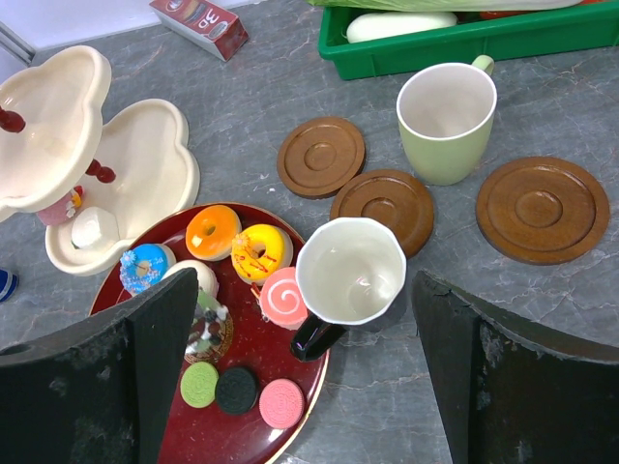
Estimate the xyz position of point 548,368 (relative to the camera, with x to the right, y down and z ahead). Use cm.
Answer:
(4.3, 2.4, 6.6)

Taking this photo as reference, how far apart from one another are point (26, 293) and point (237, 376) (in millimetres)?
373

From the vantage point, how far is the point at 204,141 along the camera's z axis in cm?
53.8

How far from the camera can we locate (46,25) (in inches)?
30.25

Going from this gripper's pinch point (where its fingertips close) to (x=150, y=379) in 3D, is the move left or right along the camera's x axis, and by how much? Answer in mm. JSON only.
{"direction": "left", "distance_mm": 42}

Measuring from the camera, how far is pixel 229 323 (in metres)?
0.413

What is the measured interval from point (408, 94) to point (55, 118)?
0.394 m

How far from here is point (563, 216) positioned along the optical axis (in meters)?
0.346

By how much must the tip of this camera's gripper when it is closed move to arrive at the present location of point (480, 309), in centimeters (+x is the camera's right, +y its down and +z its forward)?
(4.8, 0.3, -5.0)

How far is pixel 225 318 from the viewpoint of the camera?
0.413 m

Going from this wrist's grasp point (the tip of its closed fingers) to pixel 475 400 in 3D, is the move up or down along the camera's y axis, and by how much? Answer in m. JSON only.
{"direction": "down", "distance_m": 0.025}

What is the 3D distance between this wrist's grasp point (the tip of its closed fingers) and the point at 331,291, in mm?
187

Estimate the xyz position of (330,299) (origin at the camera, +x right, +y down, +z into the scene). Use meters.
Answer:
(0.019, 0.056, 0.323)

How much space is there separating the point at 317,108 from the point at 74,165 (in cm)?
29.0

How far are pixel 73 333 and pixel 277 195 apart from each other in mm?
385

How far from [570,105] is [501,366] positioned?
418 mm

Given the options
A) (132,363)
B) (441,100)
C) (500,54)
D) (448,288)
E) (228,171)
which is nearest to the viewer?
(132,363)

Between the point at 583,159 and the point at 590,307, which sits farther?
the point at 583,159

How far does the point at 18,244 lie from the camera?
58.1cm

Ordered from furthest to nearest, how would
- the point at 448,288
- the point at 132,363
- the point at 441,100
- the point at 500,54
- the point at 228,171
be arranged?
the point at 228,171 > the point at 500,54 > the point at 441,100 > the point at 448,288 > the point at 132,363

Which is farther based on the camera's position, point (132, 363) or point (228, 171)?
point (228, 171)

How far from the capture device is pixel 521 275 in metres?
0.346

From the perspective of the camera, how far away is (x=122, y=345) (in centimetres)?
9.0

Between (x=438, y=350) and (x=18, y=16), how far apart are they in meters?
1.013

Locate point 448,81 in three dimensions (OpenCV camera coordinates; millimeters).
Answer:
(129, -140, 346)

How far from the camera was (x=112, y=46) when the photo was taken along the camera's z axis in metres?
0.709
